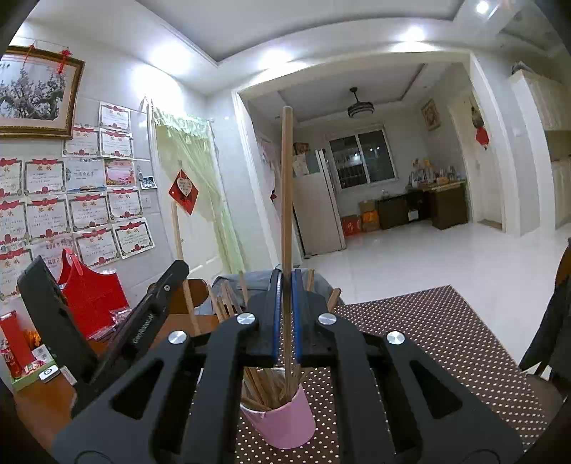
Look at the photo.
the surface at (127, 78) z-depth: 106 centimeters
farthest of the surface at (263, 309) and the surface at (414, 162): the surface at (414, 162)
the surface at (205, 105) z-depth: 221 centimeters
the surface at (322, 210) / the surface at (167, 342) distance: 361 centimeters
